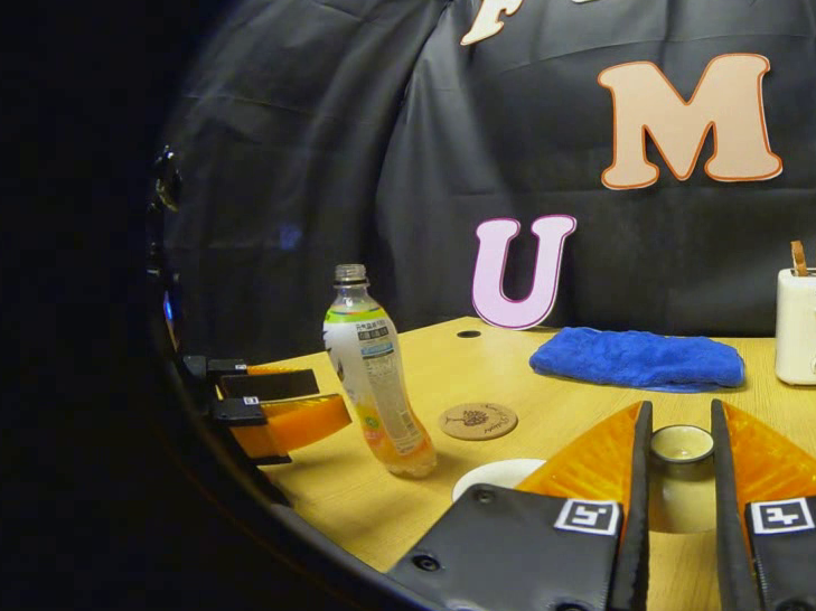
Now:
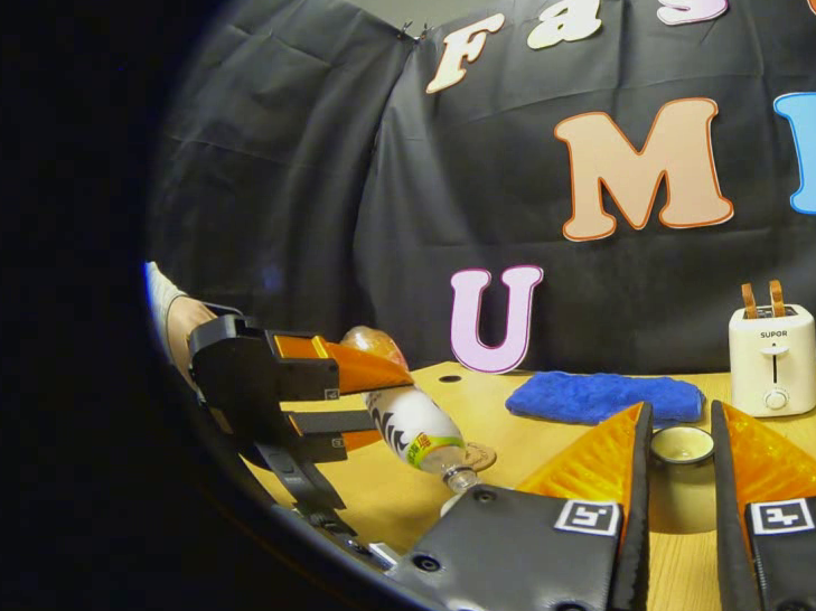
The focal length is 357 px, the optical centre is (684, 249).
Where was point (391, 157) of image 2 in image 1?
[421, 107]
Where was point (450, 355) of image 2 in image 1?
[470, 308]
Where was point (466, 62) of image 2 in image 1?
[504, 15]
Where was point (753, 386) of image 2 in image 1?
[802, 349]
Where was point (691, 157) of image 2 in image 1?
[740, 110]
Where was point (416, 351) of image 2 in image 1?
[435, 305]
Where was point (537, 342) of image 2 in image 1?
[565, 296]
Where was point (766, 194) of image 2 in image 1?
[815, 154]
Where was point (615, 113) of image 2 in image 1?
[662, 64]
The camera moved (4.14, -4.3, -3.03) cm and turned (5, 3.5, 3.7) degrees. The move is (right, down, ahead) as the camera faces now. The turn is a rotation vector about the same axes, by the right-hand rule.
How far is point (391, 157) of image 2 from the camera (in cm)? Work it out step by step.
Same point in image 1: (421, 107)
Lens distortion: too large to triangulate
Estimated depth ≈ 84.1 cm
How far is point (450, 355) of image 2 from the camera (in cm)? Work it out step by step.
Same point in image 1: (470, 308)
Lens distortion: too large to triangulate
Estimated depth ≈ 79.6 cm
